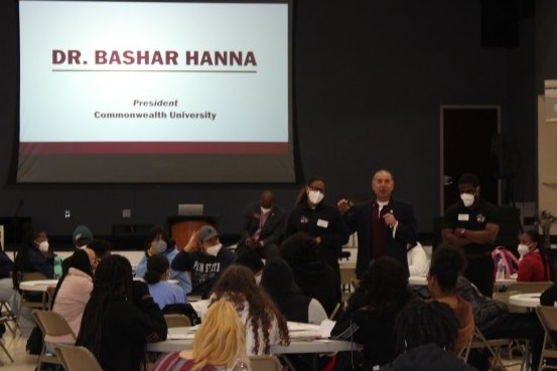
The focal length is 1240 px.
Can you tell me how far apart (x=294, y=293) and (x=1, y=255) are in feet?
17.5

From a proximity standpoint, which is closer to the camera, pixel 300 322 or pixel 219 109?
pixel 300 322

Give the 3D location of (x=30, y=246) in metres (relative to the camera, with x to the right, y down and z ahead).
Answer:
(-2.36, 0.58, 11.82)

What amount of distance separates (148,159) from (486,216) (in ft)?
16.5

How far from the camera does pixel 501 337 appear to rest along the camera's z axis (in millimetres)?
8461

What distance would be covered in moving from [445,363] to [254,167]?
10.1 meters

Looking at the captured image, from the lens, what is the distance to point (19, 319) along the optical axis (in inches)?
460

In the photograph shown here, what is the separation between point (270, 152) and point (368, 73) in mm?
4289

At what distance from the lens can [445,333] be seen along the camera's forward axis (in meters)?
3.93

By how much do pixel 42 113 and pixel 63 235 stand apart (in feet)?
12.2

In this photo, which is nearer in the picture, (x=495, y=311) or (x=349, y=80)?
(x=495, y=311)

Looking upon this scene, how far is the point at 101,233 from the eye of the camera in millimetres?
17178

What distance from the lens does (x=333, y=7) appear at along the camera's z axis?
17.7 metres

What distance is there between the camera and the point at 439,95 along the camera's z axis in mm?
17844

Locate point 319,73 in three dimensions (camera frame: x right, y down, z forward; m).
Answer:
(0.59, -1.59, 17.65)

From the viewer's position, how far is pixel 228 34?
45.5 ft

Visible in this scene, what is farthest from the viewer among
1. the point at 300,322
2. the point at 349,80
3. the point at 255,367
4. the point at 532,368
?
the point at 349,80

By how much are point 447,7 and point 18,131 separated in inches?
278

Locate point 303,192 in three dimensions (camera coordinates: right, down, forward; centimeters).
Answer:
(21, 6, 1027)

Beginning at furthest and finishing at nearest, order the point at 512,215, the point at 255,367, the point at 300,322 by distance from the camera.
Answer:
the point at 512,215
the point at 300,322
the point at 255,367

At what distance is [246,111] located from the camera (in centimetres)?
1389

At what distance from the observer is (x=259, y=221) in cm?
1121

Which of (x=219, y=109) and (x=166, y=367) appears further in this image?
(x=219, y=109)
